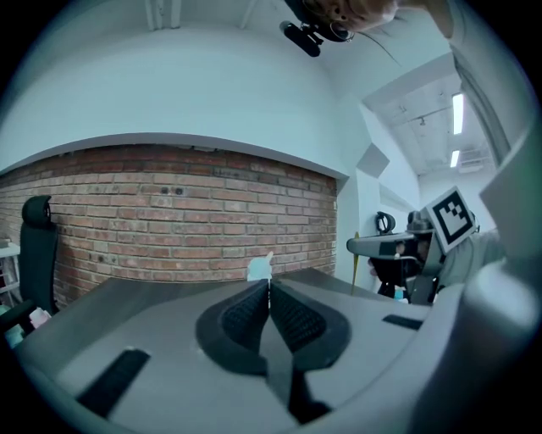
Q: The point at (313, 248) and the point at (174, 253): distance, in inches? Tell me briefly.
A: Best guess: 32.1 inches.
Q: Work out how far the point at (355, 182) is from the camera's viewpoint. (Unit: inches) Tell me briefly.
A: About 31.5 inches.
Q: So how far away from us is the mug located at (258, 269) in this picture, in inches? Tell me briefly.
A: 15.6 inches or so.
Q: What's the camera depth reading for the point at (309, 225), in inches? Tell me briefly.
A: It's 32.4 inches away.
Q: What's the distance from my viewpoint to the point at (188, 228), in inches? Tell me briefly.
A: I'd estimate 21.0 inches.
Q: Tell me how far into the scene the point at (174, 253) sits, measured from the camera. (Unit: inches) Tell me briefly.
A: Close to 19.6 inches.
